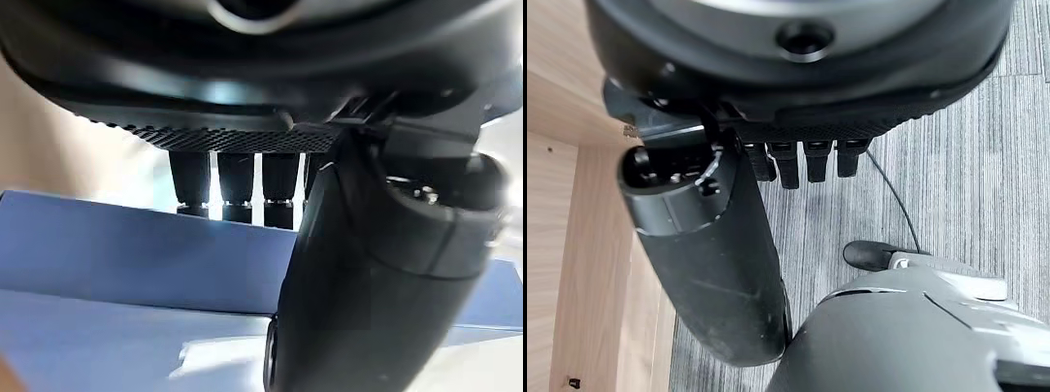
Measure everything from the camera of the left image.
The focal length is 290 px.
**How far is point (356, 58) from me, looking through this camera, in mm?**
~51 mm.

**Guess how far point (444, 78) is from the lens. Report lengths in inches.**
~2.1 in.

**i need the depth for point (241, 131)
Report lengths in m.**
~0.076 m.

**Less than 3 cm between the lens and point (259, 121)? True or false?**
False.

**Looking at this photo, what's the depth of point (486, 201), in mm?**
~56 mm.

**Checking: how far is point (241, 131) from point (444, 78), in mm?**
~44 mm.

